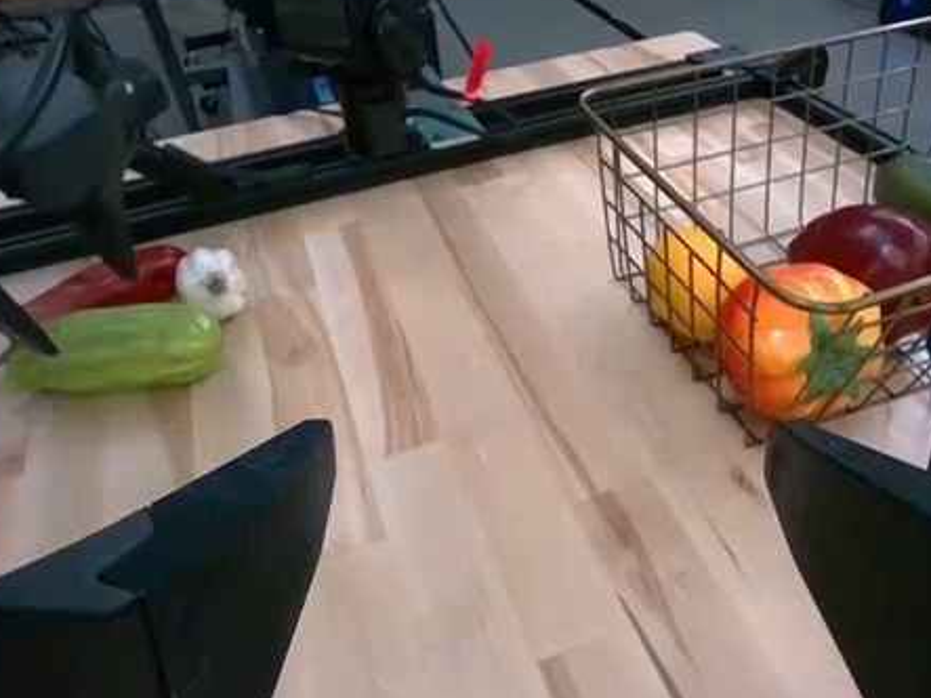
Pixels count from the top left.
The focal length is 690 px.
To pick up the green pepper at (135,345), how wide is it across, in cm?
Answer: 5 cm
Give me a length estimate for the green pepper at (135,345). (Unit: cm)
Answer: 12 cm
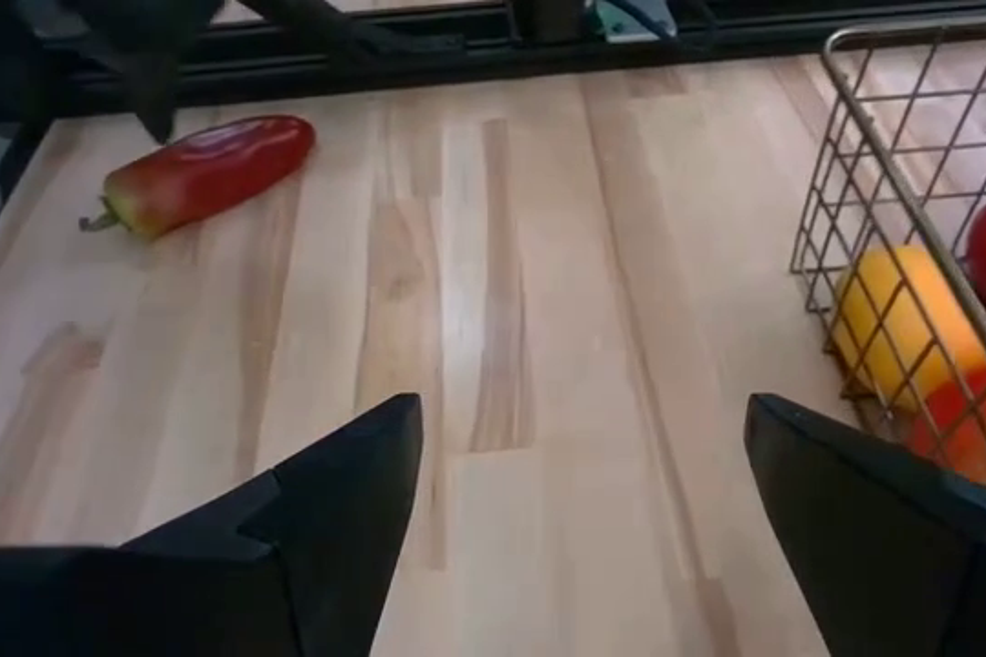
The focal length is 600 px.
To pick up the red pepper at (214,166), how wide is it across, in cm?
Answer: 4 cm
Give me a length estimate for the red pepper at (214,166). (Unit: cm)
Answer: 15 cm
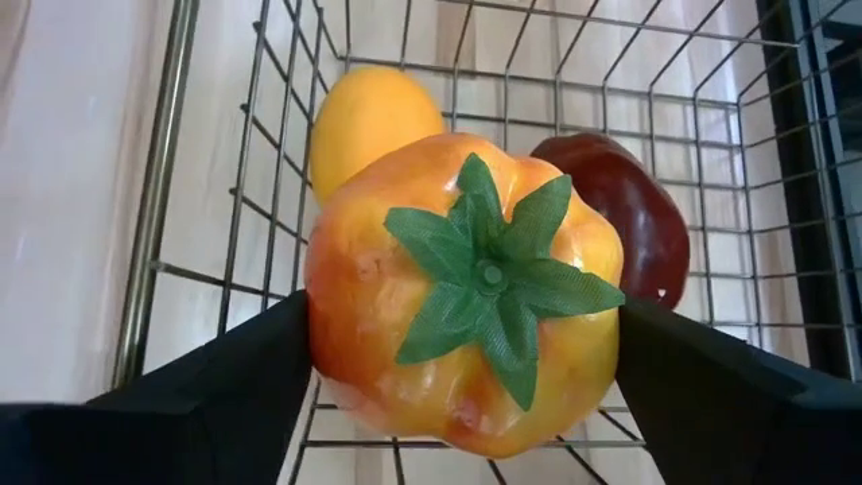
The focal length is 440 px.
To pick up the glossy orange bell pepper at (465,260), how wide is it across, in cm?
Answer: 7 cm
